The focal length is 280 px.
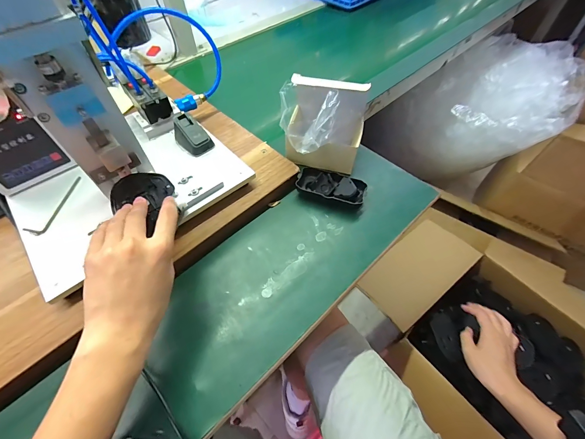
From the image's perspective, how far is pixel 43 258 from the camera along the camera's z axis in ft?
1.184

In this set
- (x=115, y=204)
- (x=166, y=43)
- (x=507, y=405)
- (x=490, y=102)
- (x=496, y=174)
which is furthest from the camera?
(x=496, y=174)

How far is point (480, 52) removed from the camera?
100.0cm

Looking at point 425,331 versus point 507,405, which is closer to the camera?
point 507,405

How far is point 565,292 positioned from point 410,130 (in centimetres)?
76.0

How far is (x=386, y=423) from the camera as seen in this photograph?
16.12 inches

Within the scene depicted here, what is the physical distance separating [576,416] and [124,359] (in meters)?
0.540

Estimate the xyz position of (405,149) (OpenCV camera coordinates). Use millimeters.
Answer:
(477, -293, 1184)

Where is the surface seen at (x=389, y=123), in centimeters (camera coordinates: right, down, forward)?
(38.9, -38.2, 112.8)

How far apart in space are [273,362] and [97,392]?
0.586 feet

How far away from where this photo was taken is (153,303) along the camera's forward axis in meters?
0.270

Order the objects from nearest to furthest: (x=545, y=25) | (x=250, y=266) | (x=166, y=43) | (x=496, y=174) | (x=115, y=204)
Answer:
(x=115, y=204) → (x=250, y=266) → (x=166, y=43) → (x=496, y=174) → (x=545, y=25)

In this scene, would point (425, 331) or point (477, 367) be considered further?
point (425, 331)

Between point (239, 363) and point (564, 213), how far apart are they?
1.314 m

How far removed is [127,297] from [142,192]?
15.3 cm

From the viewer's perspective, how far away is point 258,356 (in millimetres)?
340

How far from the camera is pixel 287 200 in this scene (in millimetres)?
465

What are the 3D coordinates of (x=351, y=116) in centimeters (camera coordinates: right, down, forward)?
(9.9, -17.2, 47.0)

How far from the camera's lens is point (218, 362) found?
1.106ft

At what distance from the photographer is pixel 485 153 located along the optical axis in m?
1.071

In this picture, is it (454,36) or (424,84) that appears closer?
(454,36)

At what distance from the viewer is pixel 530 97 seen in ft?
2.802

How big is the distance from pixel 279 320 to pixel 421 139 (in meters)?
1.036
